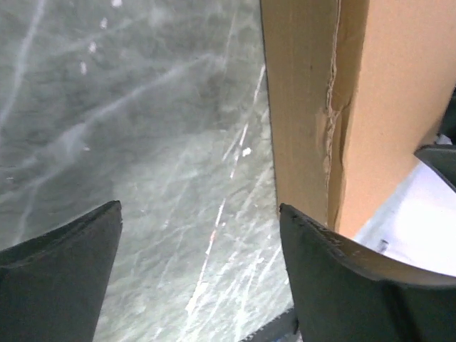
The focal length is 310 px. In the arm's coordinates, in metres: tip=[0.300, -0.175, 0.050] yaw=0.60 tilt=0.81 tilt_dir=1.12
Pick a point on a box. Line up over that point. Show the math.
Box: at (365, 57)
Going straight down, the gripper lands at: (155, 178)
Gap right in the image ≈ 0.078 m
Gap up in the image ≈ 0.066 m
Image right, in the arm's axes = (cos(yaw), sin(yaw)) = (cos(0.60), sin(0.60)) = (0.825, 0.565)
Image up, in the arm's axes = (-sin(yaw), cos(yaw)) = (-0.565, 0.825)
Move = gap right × image right + gap up × image up = 0.078 × (0.825, 0.565) + 0.066 × (-0.565, 0.825) = (0.027, 0.099) m
Target = tip + move = (0.300, -0.175) + (0.027, 0.099) = (0.327, -0.076) m
Distance to move = √(0.027² + 0.099²) = 0.103 m
Lined up already (within 0.02 m)? 0.103 ≥ 0.02, so no
